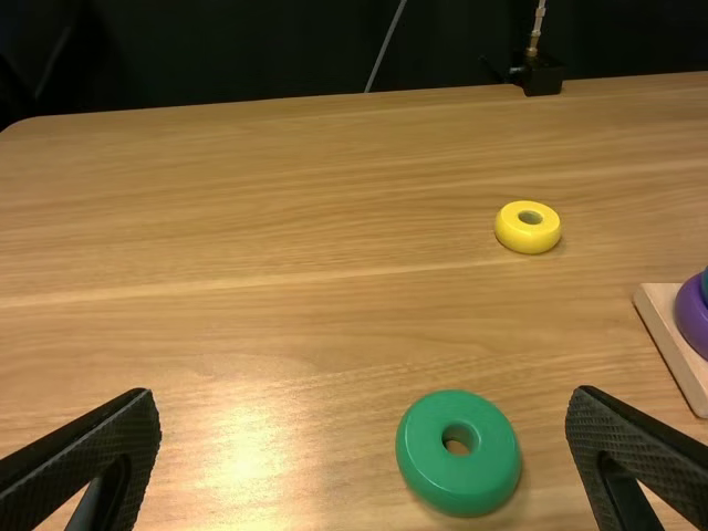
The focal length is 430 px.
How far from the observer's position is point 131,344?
0.27 meters

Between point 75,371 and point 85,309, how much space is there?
5.5 cm

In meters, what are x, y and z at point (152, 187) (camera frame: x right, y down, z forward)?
(-0.200, -0.074, 0.419)

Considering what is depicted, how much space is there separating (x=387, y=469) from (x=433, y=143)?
34.9 centimetres

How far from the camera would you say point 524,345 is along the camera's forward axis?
260 mm

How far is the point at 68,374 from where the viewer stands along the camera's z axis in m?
0.26

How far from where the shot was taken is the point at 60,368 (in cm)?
26.2

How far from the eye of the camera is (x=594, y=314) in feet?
0.91

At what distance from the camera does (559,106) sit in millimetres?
523

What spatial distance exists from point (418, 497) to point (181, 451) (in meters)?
0.12

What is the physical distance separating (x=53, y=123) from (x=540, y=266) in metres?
0.60

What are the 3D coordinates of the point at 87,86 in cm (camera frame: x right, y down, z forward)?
(-37.9, -24.8, 60.0)

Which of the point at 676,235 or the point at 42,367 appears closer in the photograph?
the point at 42,367

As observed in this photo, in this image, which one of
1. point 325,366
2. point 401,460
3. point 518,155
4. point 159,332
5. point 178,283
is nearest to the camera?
point 401,460

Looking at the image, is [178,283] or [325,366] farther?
[178,283]

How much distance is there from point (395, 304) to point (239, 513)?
0.493ft

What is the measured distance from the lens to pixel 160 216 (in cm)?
38.0

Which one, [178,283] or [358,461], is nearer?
[358,461]

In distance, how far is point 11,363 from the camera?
0.27m

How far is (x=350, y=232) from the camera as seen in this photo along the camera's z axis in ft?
1.15

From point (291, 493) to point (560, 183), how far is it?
34.2 centimetres

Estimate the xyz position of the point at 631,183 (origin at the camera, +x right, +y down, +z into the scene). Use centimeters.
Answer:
(24.8, -7.3, 39.0)

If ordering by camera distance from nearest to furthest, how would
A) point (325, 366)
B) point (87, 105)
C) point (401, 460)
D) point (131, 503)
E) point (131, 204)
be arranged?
1. point (131, 503)
2. point (401, 460)
3. point (325, 366)
4. point (131, 204)
5. point (87, 105)
